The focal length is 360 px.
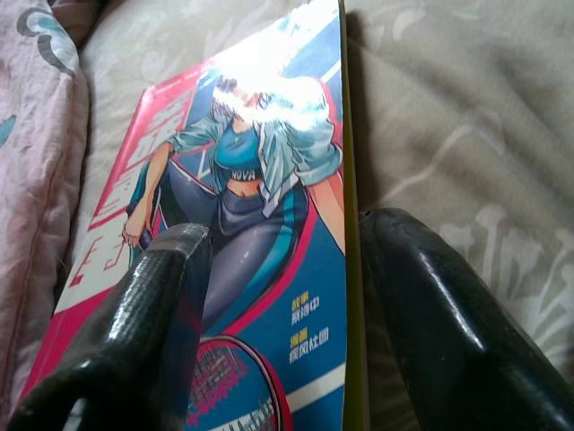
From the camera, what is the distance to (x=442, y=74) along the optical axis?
128mm

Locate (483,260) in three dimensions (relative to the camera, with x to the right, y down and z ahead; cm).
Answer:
(5.1, 1.3, 9.2)

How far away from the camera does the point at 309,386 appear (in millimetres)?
96

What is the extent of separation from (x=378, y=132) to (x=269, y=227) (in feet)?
0.17

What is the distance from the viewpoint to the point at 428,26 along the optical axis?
0.468 feet

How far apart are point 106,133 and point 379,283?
0.23 meters

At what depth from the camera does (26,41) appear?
1.075 feet

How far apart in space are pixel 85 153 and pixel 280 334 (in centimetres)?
22.0

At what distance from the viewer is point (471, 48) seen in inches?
4.99

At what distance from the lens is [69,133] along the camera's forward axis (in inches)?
10.07

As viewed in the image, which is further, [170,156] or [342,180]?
[170,156]

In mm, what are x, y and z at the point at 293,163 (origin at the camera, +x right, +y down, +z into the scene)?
(3, -18, 136)

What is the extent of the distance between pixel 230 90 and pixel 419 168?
11.2cm

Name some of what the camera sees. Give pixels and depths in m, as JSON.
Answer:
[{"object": "book", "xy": [261, 206], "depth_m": 0.135}]

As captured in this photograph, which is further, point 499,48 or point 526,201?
point 499,48

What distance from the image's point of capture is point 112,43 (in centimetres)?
34.1

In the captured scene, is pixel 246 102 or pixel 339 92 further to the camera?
pixel 246 102

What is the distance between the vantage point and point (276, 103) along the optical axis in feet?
0.53
